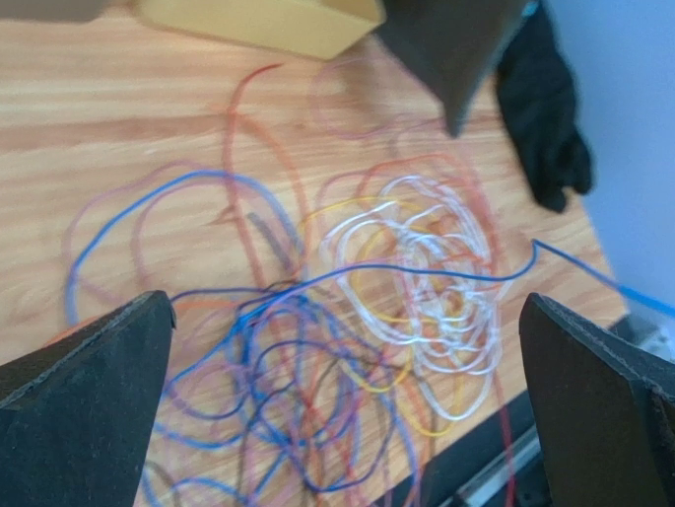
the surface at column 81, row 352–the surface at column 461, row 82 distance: 0.430 m
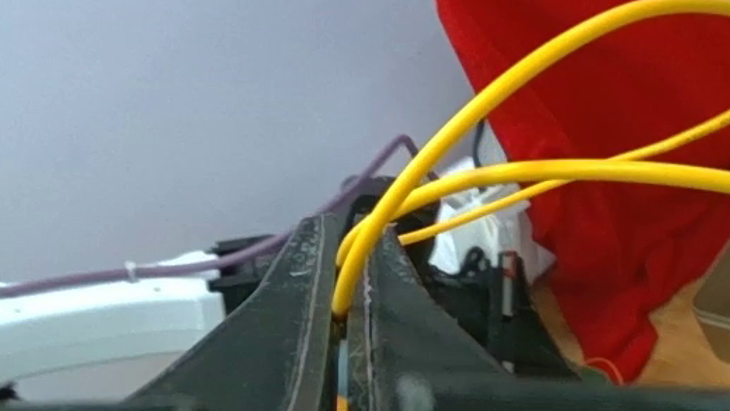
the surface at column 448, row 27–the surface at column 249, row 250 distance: 0.238 m
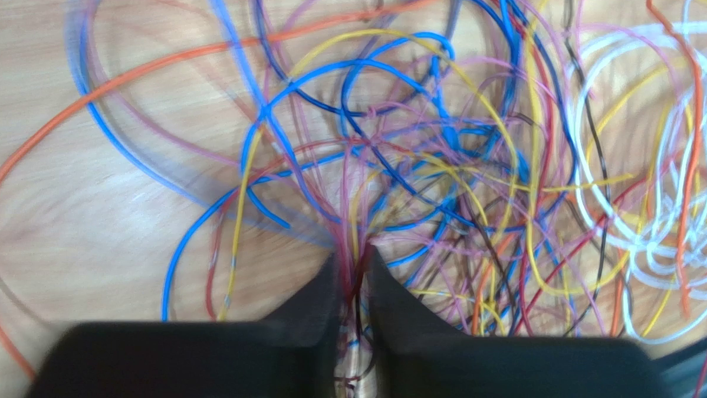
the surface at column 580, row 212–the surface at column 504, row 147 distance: 0.059 m
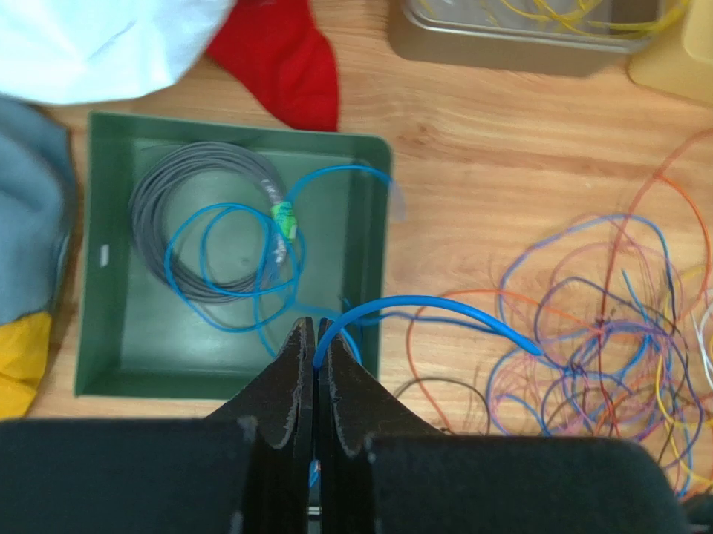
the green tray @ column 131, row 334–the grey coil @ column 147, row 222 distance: 0.088 m
